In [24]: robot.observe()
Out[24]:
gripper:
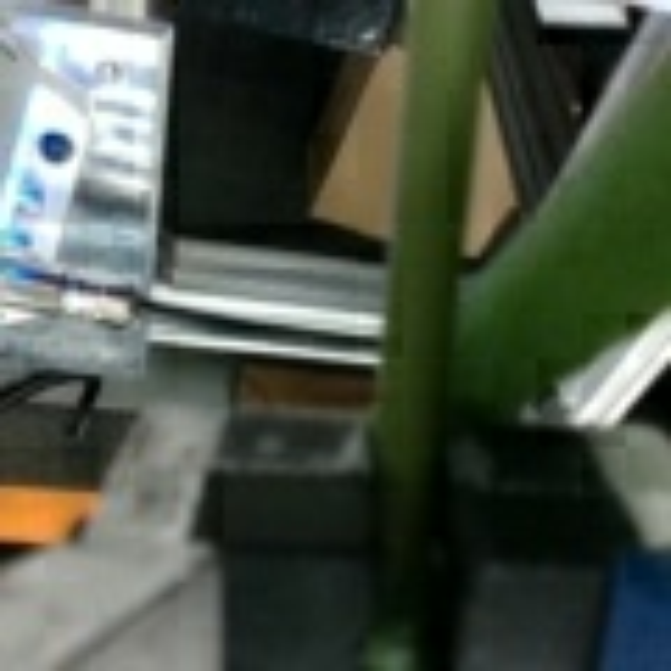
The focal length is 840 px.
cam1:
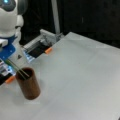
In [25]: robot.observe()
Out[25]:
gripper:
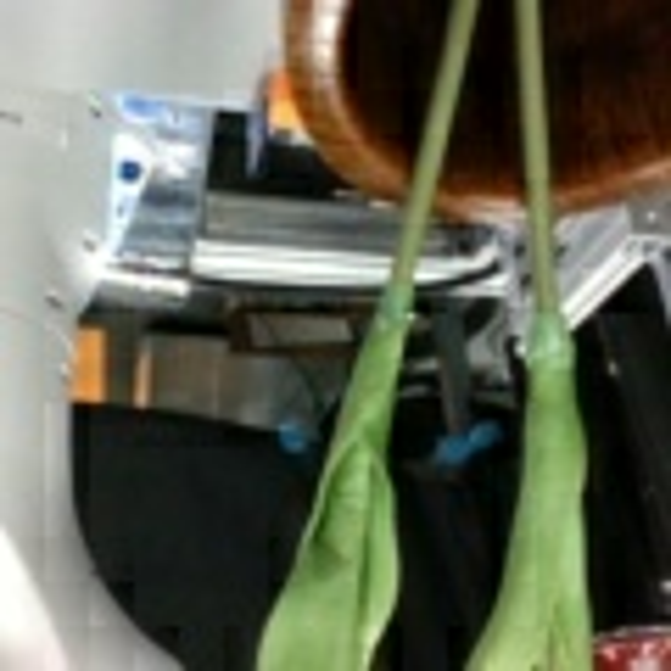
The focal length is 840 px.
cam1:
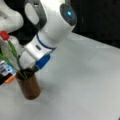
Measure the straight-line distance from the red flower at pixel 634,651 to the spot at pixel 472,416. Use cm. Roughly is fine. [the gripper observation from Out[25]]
63 cm

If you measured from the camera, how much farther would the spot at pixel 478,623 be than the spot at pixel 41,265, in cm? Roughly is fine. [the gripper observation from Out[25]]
81 cm

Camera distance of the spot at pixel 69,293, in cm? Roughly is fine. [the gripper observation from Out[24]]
41 cm

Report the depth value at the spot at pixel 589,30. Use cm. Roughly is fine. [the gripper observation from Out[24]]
110 cm

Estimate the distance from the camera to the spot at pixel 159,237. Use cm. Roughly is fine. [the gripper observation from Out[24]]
54 cm

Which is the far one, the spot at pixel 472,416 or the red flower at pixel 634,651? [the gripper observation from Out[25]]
the red flower at pixel 634,651

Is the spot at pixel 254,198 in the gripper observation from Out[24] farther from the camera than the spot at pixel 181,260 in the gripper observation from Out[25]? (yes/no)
yes

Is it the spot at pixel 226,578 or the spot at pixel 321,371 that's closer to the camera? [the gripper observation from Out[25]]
the spot at pixel 226,578

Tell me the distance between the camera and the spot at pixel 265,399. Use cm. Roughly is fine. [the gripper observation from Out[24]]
149 cm

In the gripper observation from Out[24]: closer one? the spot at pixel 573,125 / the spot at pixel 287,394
the spot at pixel 573,125

